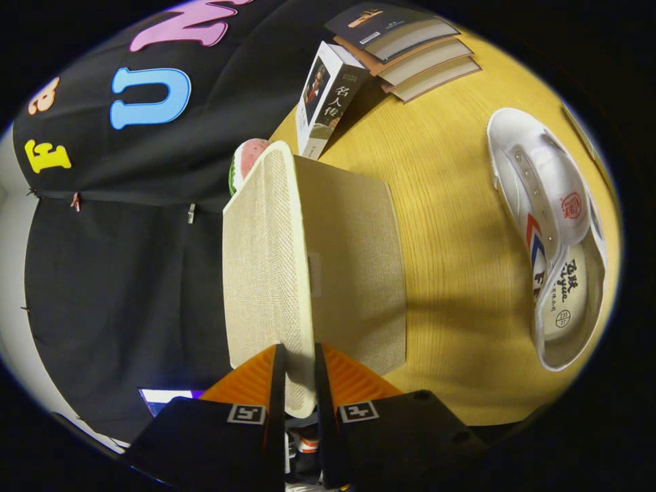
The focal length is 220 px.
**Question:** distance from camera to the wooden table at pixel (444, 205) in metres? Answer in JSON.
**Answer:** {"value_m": 0.240}

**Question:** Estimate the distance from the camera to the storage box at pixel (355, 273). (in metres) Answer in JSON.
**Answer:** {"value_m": 0.203}

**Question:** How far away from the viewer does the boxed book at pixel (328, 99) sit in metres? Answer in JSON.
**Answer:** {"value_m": 0.263}

